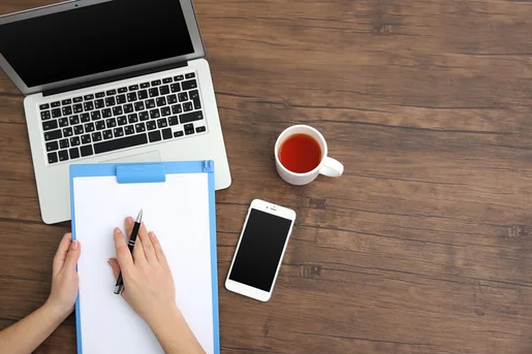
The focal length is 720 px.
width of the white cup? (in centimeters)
Edge to edge, the white cup spans 8.9 centimeters.
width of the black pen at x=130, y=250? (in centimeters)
Edge to edge, the black pen at x=130, y=250 spans 0.9 centimeters.
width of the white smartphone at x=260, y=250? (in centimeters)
Edge to edge, the white smartphone at x=260, y=250 spans 7.2 centimeters.
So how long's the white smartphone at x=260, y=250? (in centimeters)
At full length, the white smartphone at x=260, y=250 measures close to 15.1 centimeters.
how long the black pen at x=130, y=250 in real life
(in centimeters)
In real life, the black pen at x=130, y=250 is about 13.7 centimeters long.
